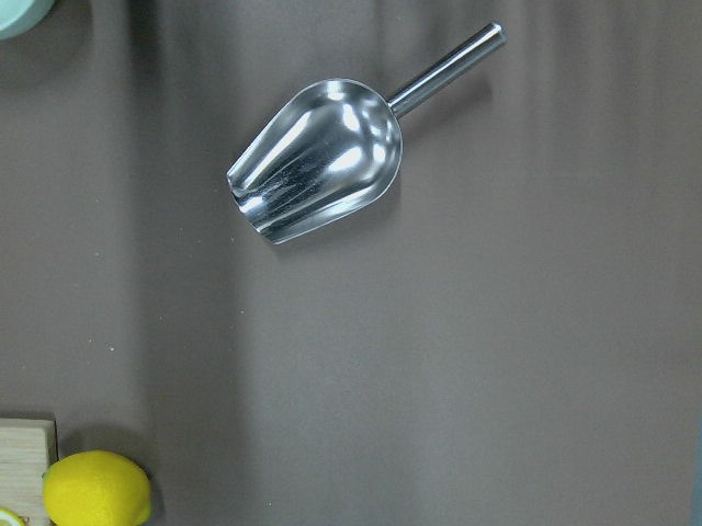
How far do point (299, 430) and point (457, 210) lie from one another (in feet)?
0.774

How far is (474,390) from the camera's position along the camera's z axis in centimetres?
44.6

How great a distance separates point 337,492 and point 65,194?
1.145 feet

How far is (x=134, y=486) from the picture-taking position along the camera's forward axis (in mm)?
414

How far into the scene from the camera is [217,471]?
0.454 m

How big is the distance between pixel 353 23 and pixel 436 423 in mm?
345

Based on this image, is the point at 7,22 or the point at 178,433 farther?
the point at 178,433

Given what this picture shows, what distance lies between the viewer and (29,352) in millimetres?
438

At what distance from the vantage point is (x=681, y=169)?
42.1cm

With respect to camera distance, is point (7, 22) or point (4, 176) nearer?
point (7, 22)

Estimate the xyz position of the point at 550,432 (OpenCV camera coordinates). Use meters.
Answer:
(0.176, 0.153, 0.452)

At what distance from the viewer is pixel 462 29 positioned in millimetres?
405

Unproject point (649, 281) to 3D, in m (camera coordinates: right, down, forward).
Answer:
(0.255, 0.017, 0.434)

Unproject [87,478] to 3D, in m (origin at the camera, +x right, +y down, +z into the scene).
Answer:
(-0.211, 0.173, 0.402)

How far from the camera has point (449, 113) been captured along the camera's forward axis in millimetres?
414

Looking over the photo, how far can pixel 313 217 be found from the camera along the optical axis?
1.330 ft

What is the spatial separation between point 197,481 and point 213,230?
0.745ft

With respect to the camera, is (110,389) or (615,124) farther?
(110,389)

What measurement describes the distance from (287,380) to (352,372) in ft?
0.187

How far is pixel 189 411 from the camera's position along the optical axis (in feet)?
1.465

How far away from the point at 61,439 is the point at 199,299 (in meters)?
0.180
